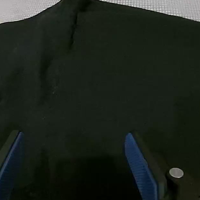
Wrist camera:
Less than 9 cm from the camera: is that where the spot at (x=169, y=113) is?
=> Nope.
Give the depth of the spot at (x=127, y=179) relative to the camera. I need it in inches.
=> The z-distance from the camera to the spot at (x=127, y=179) is 5.5 in.
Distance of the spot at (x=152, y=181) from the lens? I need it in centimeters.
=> From where the picture was taken, the spot at (x=152, y=181) is about 7.8 cm away.
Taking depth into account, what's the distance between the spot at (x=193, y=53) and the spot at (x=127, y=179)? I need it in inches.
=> Taking depth into account, the spot at (x=193, y=53) and the spot at (x=127, y=179) are 4.8 in apart.
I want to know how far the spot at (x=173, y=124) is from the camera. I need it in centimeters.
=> The z-distance from the camera to the spot at (x=173, y=124) is 15.0 cm.
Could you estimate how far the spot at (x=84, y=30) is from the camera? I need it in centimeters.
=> The spot at (x=84, y=30) is at a depth of 18.5 cm.
